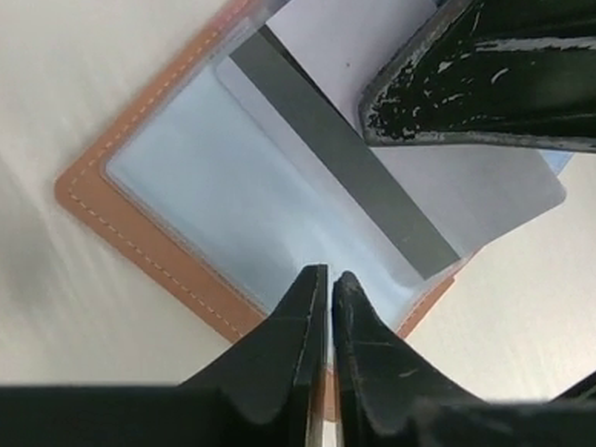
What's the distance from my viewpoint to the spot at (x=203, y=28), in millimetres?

155 mm.

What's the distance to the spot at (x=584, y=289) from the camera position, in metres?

0.205 m.

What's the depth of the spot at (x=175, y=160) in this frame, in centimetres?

15.8 cm.

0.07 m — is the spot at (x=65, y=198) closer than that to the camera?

Nope.

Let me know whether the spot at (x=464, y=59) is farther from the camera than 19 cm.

Nope.

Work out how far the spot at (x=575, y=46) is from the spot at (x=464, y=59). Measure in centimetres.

2.3 cm.

